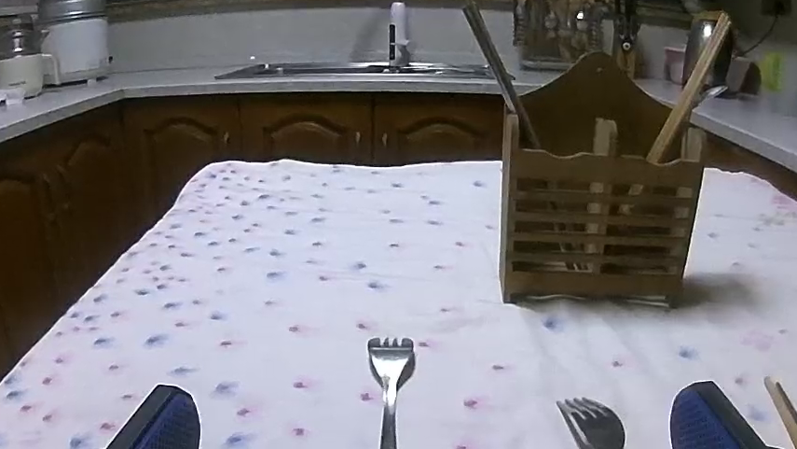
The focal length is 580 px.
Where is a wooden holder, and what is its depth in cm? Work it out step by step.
Location: (578, 231)
Edge pixels: (602, 54), (602, 297)
Size in pixels = 297 − 54 = 243 px
Actual size ≈ 19.7 cm
Distance from the camera = focal length × actual size ÷ size in pixels = 580 × 19.7 ÷ 243 = 47.0 cm
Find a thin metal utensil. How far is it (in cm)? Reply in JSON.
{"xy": [594, 425], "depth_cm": 30.0}
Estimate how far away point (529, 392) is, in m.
0.332
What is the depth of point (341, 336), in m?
0.389
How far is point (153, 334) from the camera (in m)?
0.375
